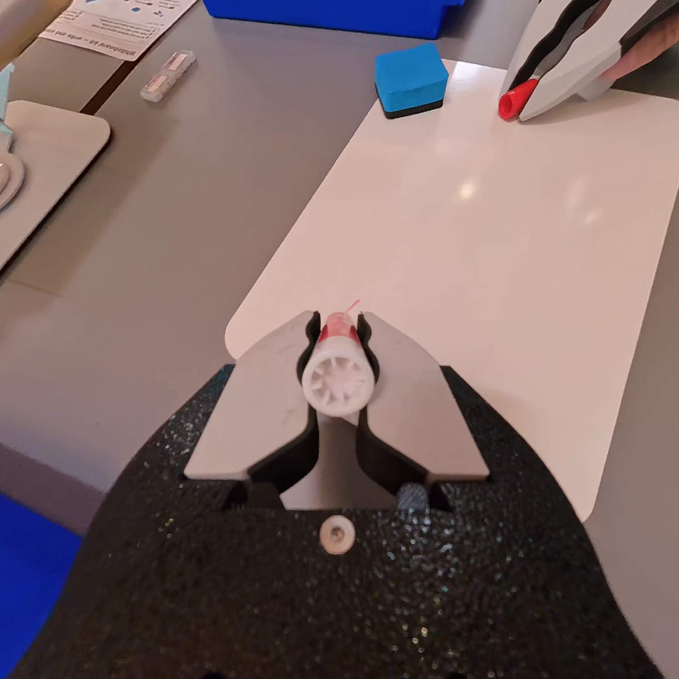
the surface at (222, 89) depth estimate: 29 centimetres
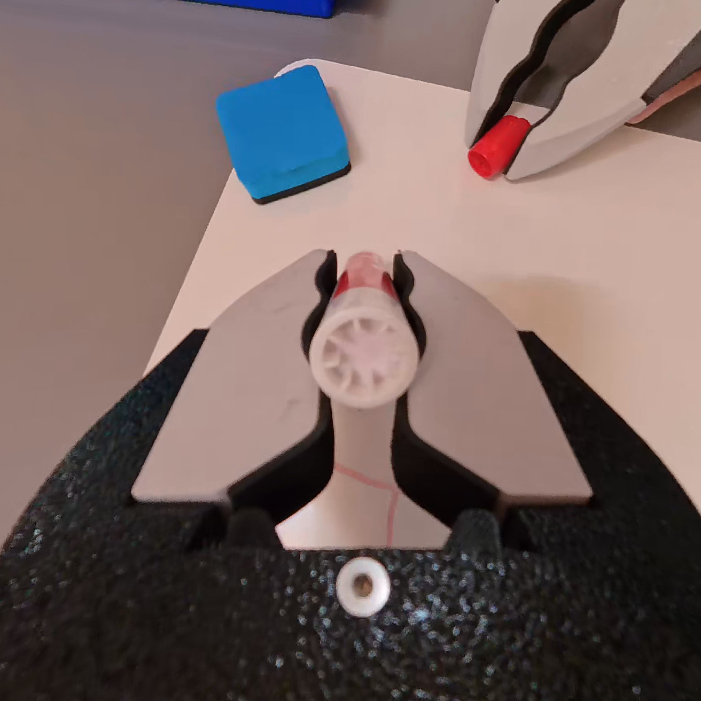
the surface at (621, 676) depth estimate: 5 centimetres
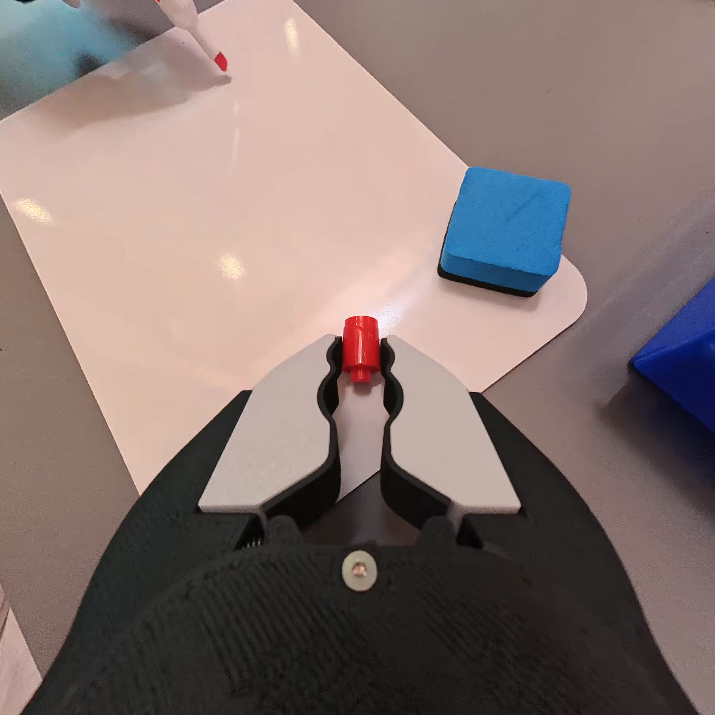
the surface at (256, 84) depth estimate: 20 centimetres
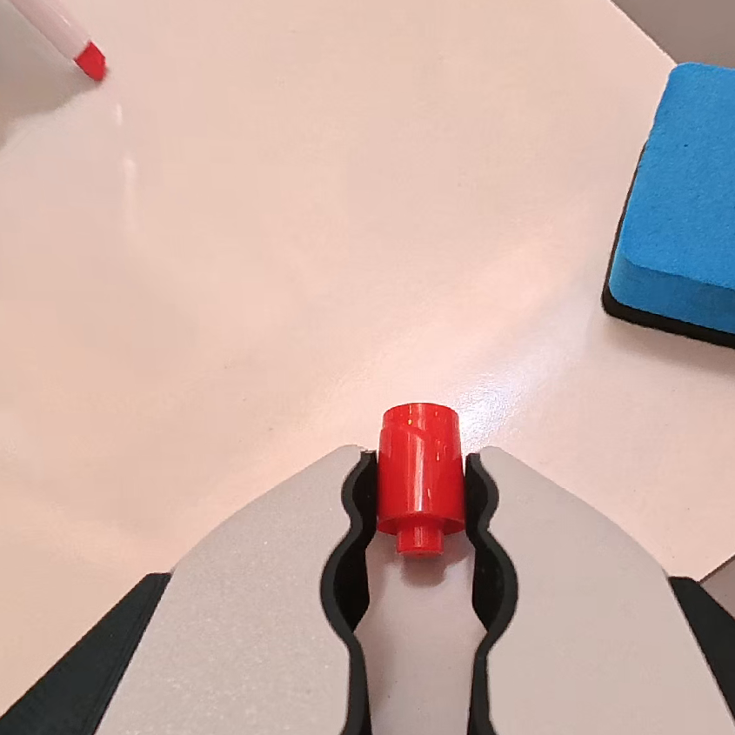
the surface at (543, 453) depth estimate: 15 centimetres
